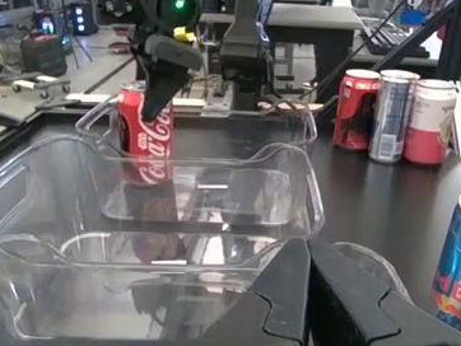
* **the pink can at column 429, row 135 estimated length:** 0.125 m
* **estimated width of the pink can at column 429, row 135:** 0.062 m
* **real length of the red Coca-Cola can at column 362, row 80:** 0.126 m
* **the pink can at column 429, row 135 depth value:** 0.620 m
* **true width of the red Coca-Cola can at column 362, row 80:** 0.057 m
